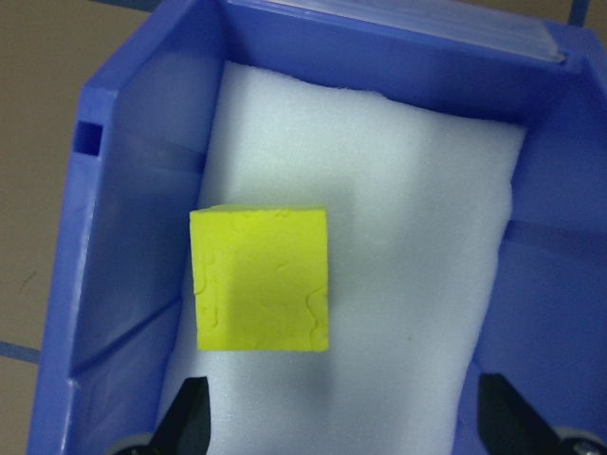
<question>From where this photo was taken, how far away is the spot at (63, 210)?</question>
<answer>14.0 cm</answer>
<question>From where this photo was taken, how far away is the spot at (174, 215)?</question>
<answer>21.5 cm</answer>
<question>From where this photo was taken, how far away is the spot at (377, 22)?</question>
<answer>19.8 cm</answer>
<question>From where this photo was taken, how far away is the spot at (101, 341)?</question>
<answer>16.5 cm</answer>
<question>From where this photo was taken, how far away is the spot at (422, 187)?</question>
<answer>24.0 cm</answer>
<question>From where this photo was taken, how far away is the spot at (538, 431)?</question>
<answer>10.9 cm</answer>
